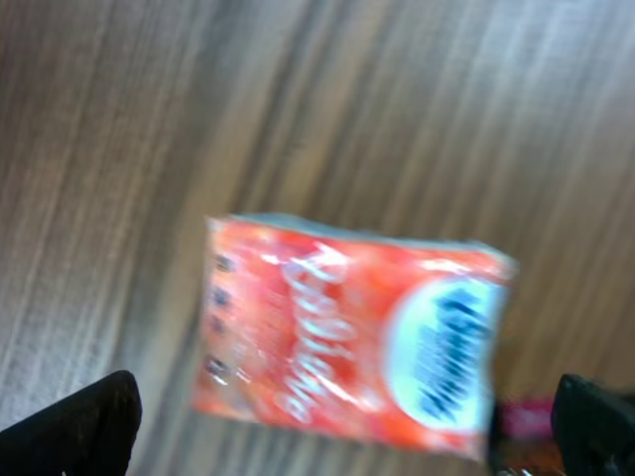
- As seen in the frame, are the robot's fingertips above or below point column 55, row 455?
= above
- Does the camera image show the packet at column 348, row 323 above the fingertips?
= yes
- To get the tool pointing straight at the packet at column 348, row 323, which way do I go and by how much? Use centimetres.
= right 0; up 1
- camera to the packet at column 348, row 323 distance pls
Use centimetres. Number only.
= 10
